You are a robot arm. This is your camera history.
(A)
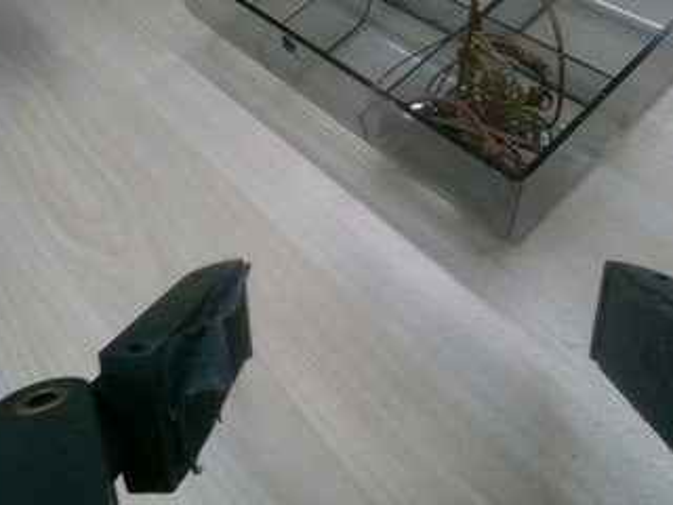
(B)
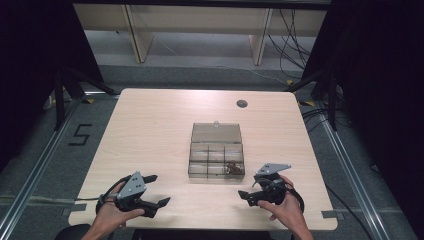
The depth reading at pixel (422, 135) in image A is 126 mm.
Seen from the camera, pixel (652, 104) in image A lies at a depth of 156 mm.
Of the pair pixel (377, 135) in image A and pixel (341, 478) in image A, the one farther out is pixel (377, 135) in image A.
